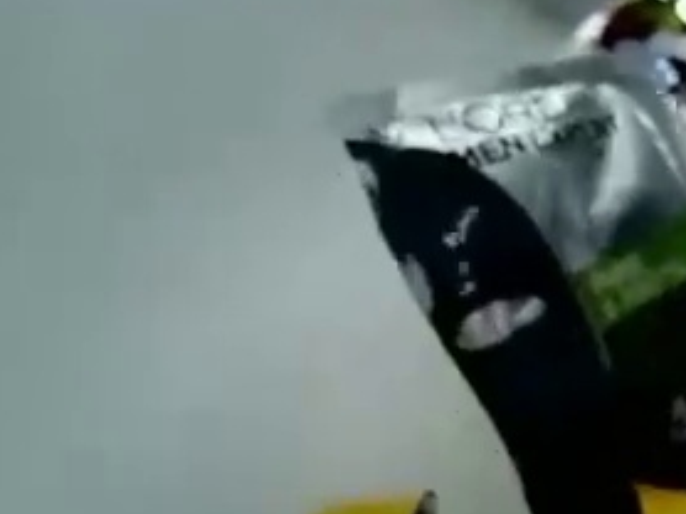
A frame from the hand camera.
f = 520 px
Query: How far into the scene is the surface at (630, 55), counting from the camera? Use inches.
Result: 27.6 inches.
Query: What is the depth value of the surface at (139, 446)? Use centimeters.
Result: 11.5 centimeters.
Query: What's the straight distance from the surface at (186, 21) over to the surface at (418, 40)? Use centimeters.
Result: 18.4 centimeters.
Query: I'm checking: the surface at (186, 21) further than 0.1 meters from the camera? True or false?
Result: True.
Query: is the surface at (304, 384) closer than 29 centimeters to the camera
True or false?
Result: True.
